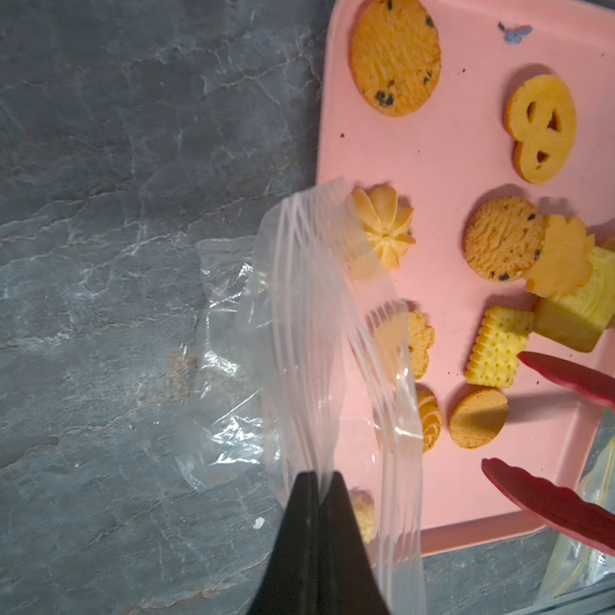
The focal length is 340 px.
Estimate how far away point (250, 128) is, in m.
0.148
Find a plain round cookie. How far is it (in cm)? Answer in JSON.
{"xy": [396, 54], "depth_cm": 14.6}
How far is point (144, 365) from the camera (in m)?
0.166
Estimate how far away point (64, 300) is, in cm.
14.9
